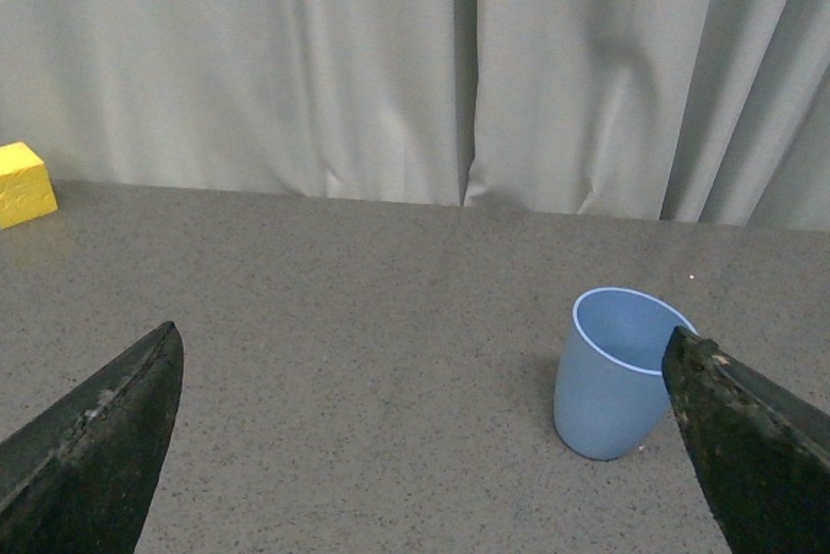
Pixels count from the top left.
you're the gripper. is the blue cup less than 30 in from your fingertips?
yep
